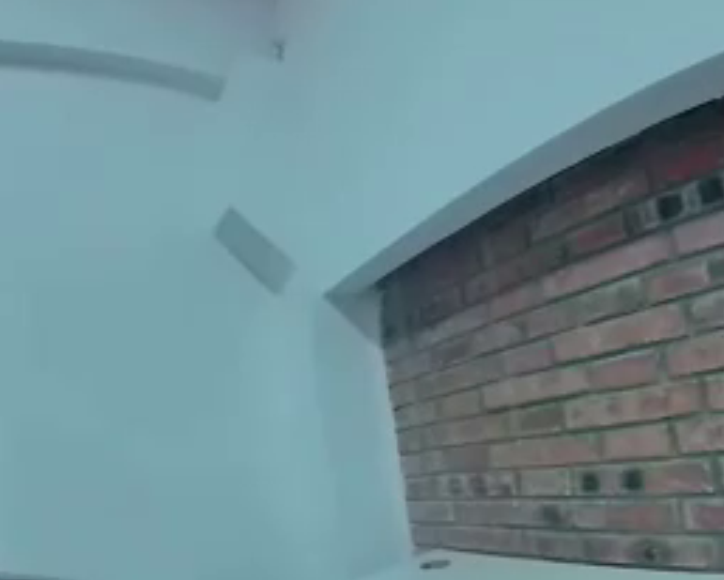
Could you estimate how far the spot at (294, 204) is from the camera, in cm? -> 122.7 cm
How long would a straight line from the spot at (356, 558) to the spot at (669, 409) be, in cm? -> 73.6 cm
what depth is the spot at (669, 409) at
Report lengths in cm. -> 52.0 cm
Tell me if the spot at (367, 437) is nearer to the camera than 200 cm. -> yes
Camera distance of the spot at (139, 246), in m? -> 1.044 m
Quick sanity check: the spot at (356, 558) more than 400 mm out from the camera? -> yes
